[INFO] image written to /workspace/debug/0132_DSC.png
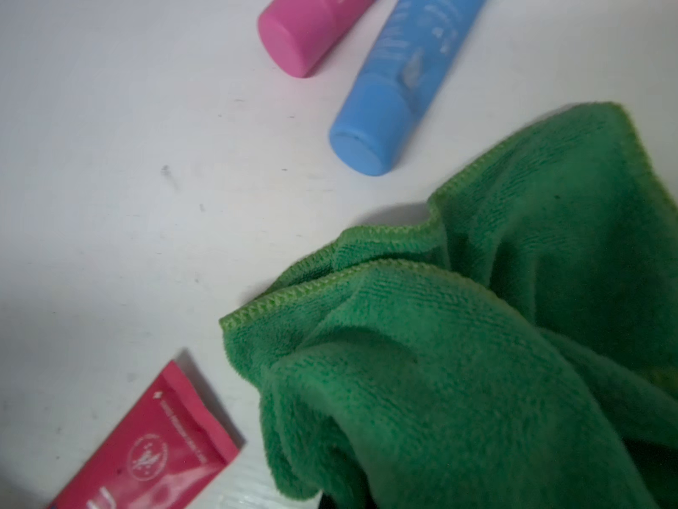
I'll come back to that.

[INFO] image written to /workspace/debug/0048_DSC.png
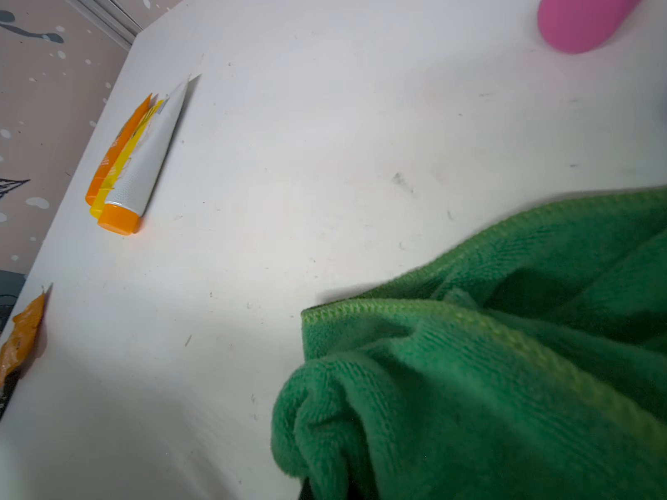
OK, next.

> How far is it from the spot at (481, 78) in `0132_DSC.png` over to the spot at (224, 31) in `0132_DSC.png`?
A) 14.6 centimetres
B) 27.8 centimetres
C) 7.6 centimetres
A)
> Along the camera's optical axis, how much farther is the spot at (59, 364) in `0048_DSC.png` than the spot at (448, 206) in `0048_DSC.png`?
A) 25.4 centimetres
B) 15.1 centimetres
B)
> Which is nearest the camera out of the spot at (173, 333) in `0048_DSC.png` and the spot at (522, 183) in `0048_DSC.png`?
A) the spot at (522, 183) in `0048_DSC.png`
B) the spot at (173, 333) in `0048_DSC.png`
A)
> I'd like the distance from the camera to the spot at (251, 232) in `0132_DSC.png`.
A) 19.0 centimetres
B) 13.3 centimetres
B)
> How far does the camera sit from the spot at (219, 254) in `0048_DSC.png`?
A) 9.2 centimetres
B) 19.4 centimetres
B)
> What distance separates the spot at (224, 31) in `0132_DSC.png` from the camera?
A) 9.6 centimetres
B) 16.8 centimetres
B)
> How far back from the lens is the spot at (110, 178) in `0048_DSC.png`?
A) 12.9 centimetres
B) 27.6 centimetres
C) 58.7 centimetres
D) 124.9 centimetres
B)
